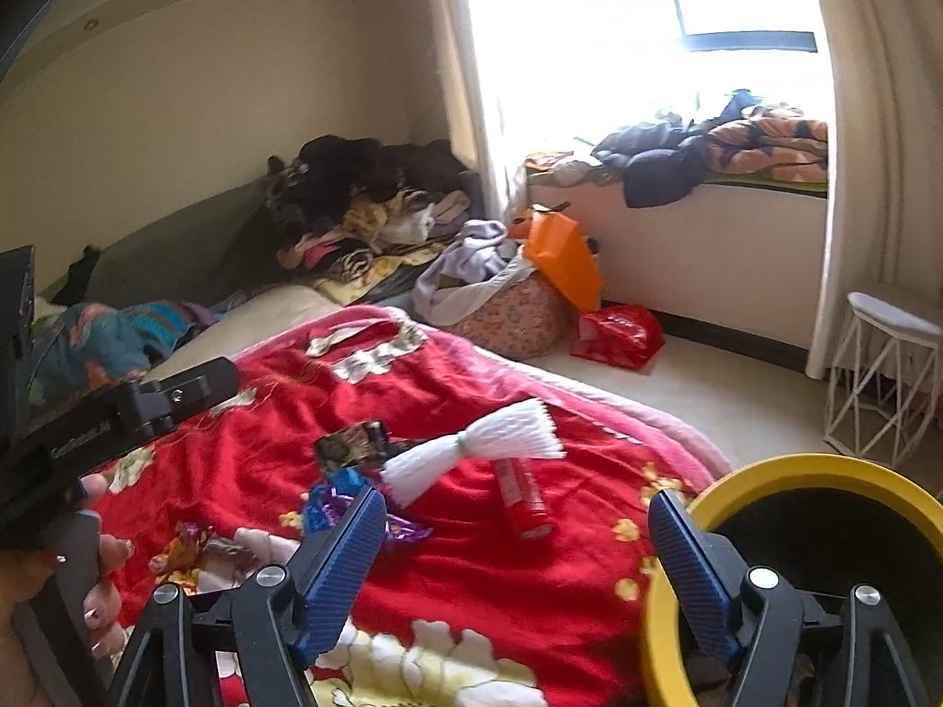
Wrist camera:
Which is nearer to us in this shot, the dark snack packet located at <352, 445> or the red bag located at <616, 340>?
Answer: The dark snack packet
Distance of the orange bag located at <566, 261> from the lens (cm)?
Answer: 149.2 cm
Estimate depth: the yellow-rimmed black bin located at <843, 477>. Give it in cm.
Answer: 23.6 cm
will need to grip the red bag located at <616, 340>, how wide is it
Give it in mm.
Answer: 361 mm
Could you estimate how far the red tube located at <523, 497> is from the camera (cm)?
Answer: 27.5 cm
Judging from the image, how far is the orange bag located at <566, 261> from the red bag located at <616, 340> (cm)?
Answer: 35.7 cm
